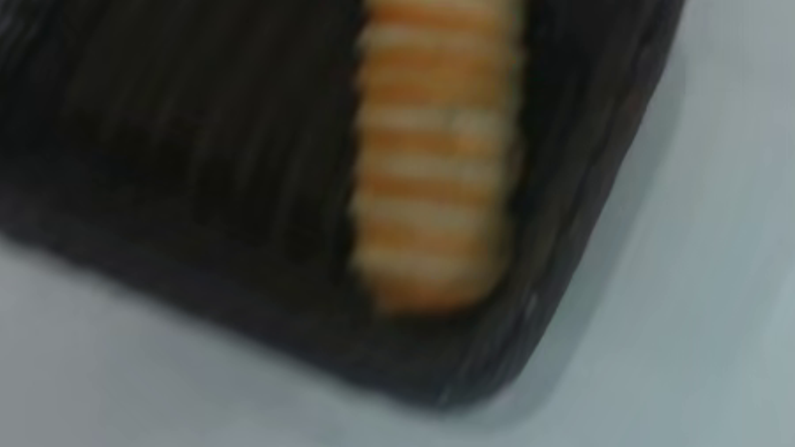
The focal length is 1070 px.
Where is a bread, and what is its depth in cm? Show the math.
Location: (440, 73)
Endpoints: (356, 119), (517, 129)
Apparent span = √((517 − 356)² + (129 − 119)²) = 161 px
Real span ≈ 6.1 cm
Distance from the camera = focal length × real span / apparent span = 1070 × 6.1 / 161 = 40.5 cm
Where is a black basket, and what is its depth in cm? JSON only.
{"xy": [168, 103], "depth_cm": 46.2}
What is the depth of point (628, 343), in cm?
44.1
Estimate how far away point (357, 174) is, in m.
0.413
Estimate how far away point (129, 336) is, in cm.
45.8
